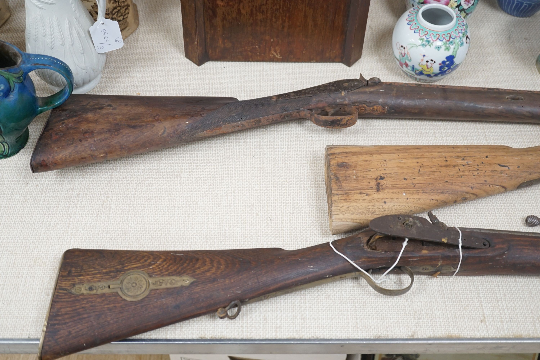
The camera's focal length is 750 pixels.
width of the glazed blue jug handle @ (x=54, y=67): 6 cm.
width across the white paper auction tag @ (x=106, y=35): 4 cm.
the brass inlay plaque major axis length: 13 cm.
